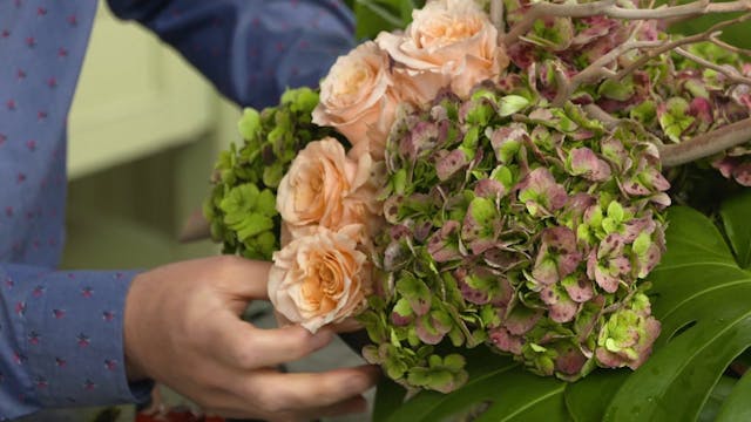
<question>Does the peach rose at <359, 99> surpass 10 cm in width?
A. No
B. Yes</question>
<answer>A. No</answer>
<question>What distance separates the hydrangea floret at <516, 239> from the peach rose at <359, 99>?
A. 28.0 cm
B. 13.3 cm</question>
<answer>B. 13.3 cm</answer>
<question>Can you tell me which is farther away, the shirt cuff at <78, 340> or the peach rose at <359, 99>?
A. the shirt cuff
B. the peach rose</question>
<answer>A. the shirt cuff</answer>
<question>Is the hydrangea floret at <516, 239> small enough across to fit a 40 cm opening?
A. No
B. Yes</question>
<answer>B. Yes</answer>
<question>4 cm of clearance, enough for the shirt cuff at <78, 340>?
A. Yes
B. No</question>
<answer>B. No</answer>
